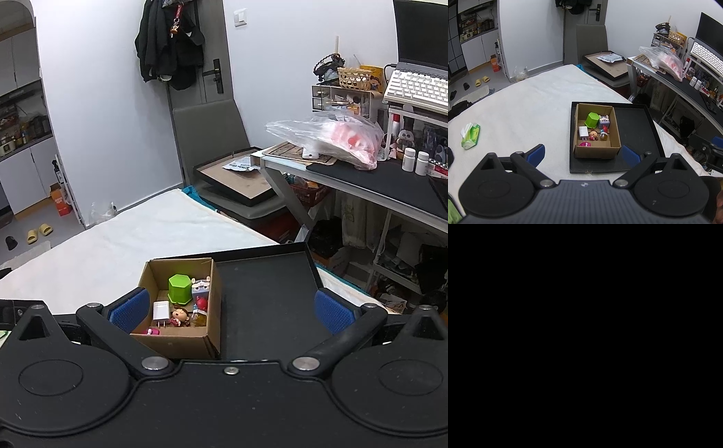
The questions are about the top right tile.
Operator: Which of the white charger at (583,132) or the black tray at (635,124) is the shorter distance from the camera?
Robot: the white charger
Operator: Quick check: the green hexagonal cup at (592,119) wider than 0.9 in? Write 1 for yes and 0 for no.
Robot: 1
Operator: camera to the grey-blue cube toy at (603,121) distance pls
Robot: 20.8 in
